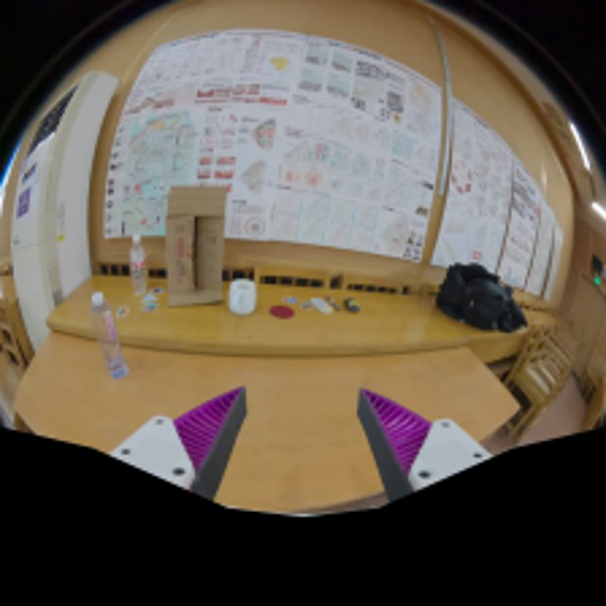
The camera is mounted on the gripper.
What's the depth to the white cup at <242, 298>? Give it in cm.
About 73.4 cm
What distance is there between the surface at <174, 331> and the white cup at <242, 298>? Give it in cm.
About 23.8 cm
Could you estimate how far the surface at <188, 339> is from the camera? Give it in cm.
About 61.0 cm
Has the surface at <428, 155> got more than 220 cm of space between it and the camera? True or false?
False
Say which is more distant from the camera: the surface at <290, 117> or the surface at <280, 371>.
The surface at <290, 117>
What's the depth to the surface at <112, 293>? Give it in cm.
About 72.5 cm
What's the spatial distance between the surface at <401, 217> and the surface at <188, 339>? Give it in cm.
About 107.8 cm
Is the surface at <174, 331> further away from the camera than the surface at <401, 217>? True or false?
False
